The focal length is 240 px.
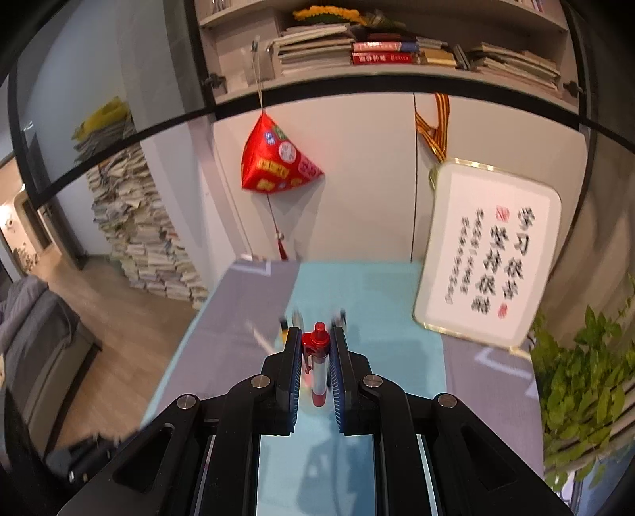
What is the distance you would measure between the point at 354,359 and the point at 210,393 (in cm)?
30.8

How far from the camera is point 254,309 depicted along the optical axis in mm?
425

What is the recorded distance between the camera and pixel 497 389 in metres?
0.24

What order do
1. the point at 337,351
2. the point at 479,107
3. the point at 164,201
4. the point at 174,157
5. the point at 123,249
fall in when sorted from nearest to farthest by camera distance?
the point at 337,351
the point at 479,107
the point at 174,157
the point at 164,201
the point at 123,249

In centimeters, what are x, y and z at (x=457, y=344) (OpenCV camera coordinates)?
(20.8, 10.8, 30.6)

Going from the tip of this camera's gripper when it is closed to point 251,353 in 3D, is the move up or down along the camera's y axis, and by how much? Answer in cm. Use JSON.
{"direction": "down", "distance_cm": 9.1}

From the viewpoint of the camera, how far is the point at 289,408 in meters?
0.07

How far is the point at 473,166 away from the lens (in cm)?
24.8

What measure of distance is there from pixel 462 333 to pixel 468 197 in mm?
194

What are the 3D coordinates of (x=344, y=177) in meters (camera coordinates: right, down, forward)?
(0.071, -0.231, 0.570)

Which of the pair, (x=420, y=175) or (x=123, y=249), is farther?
(x=123, y=249)

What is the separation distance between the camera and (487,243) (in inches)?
10.36

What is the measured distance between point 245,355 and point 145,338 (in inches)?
44.37

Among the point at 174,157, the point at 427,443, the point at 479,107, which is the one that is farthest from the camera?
the point at 174,157

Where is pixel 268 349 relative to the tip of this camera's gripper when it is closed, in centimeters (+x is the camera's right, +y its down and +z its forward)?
(-7.3, 8.4, 22.8)

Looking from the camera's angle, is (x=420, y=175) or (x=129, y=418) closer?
(x=420, y=175)

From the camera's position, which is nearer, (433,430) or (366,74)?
(433,430)

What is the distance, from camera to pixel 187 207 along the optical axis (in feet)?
2.21

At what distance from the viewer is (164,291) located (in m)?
1.28

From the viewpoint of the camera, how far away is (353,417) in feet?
0.22

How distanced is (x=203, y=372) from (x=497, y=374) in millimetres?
441

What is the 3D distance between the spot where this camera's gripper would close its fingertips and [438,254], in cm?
24.9

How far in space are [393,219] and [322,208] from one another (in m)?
0.19

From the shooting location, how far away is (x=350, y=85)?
1.401ft

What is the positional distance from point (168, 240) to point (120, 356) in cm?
76.2

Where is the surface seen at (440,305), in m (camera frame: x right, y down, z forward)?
(0.180, 0.050, 0.318)

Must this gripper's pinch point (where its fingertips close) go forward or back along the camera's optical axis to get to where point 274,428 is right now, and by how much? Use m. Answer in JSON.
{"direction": "back", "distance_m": 0.062}
